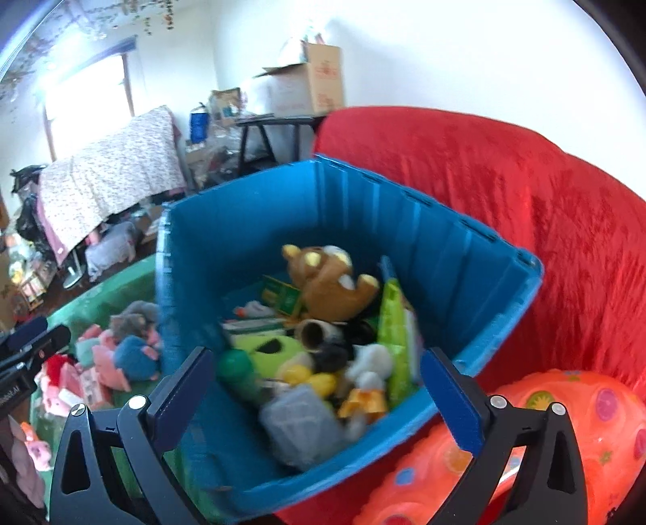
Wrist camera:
Input: Pick the farther one: the brown bear located at x=331, y=287 or pixel x=335, y=388.
Output: brown bear located at x=331, y=287
Input: Can you see whether pixel x=205, y=126 or pixel x=321, y=156 is farther from the camera?
Output: pixel x=205, y=126
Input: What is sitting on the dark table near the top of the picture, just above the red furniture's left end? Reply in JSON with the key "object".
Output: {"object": "cardboard box"}
Input: Is it the blue bin located at x=505, y=259 or pixel x=435, y=339 that's farther from the camera?
Output: pixel x=435, y=339
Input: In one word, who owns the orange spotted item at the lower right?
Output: Unknown
Input: Which one's further back, pixel x=219, y=329 or pixel x=529, y=301?
Output: pixel x=219, y=329
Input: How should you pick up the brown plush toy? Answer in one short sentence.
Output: Close your gripper gently around its soft body and lift it straight up, clear of the other toys.
